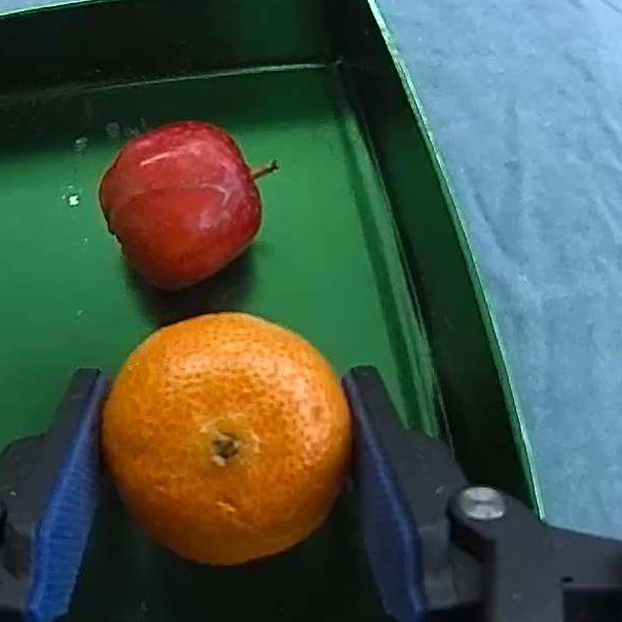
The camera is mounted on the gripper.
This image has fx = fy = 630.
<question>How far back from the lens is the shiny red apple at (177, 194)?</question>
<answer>~12.6 cm</answer>
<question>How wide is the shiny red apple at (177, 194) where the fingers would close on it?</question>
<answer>~3.3 cm</answer>
